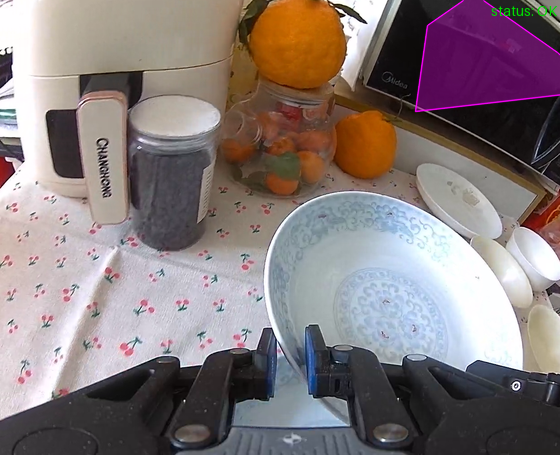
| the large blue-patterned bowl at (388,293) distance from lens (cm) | 20.3 |
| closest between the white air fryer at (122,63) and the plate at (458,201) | white air fryer |
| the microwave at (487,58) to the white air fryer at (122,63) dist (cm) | 46.4 |
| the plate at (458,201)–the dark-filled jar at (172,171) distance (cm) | 48.9 |
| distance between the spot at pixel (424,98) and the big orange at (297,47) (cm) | 25.4 |
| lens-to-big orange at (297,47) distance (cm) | 27.1 |
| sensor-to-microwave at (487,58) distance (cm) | 37.6 |
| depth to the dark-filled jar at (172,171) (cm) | 24.3 |
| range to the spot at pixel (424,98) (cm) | 43.3 |
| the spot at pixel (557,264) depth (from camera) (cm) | 40.8 |
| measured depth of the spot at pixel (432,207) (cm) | 45.6 |
